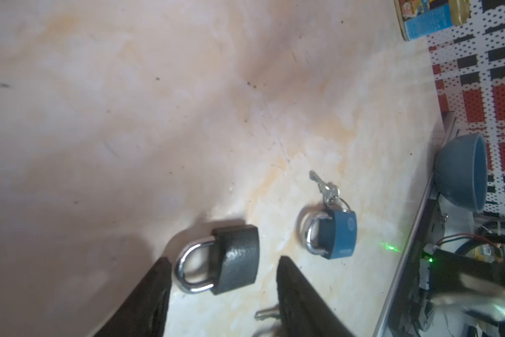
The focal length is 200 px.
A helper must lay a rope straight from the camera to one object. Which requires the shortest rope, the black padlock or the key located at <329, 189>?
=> the black padlock
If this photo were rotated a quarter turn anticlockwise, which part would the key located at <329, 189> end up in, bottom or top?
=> top
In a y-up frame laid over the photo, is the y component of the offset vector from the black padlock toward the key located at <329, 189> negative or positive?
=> positive
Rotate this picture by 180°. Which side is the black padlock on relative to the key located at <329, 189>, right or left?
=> right
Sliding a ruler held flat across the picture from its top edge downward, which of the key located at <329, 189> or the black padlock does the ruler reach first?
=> the key
